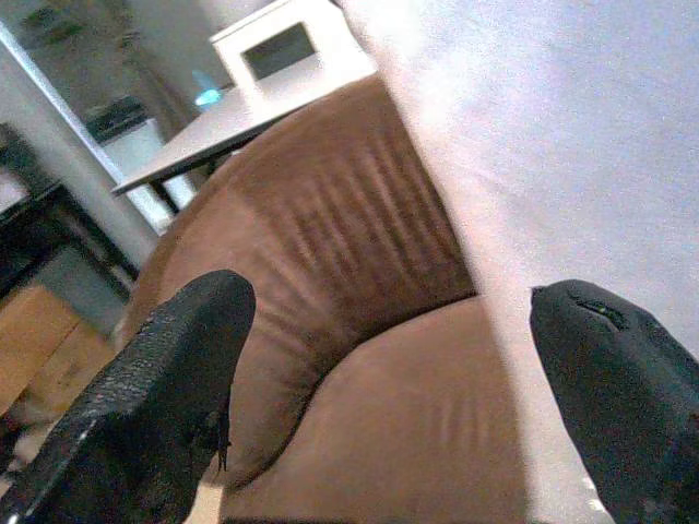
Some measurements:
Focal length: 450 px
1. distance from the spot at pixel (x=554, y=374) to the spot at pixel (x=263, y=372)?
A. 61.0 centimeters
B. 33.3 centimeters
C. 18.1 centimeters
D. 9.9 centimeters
A
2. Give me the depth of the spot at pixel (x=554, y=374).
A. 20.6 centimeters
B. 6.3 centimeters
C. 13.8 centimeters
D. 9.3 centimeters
D
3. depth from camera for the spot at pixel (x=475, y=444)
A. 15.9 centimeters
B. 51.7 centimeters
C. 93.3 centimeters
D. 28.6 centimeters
B
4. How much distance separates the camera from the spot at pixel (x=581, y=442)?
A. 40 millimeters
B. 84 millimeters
B
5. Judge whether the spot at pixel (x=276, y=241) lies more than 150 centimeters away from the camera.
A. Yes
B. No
B
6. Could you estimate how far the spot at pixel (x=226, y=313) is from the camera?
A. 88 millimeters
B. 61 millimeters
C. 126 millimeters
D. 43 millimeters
A
